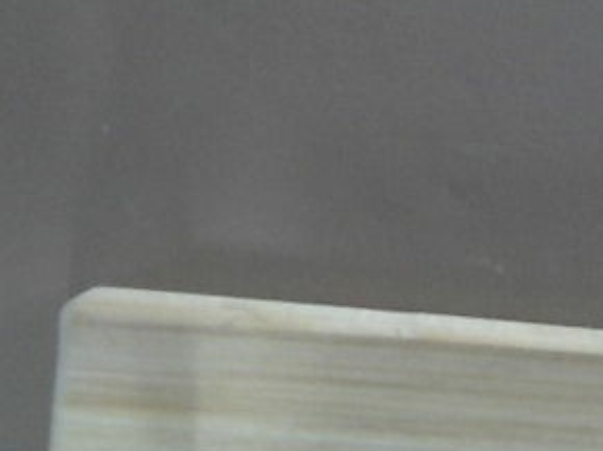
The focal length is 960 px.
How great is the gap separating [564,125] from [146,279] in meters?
0.091

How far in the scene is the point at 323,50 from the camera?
0.196 meters

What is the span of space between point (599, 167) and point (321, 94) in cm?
5.9

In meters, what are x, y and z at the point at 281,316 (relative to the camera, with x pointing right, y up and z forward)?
(-0.004, -0.017, 0.186)

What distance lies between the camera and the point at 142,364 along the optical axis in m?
0.188

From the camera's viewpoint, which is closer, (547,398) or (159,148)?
(547,398)

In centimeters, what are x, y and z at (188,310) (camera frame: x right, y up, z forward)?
(-2.1, -1.6, 18.8)

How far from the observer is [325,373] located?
18.4 centimetres

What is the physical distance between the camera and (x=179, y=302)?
190 millimetres

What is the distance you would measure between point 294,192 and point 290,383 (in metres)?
0.039

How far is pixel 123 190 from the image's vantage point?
203 mm

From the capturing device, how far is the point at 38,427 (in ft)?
0.689

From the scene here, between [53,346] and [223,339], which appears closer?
[223,339]

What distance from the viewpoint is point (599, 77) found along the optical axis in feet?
0.622

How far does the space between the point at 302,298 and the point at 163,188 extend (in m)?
0.037

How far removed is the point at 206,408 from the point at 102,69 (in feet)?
0.235

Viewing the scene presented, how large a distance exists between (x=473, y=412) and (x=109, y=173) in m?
0.088

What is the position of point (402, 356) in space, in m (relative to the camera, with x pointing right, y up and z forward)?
(0.019, -0.024, 0.182)

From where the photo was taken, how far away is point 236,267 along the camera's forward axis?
202mm

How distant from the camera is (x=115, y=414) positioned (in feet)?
0.620

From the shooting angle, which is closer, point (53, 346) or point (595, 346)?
point (595, 346)
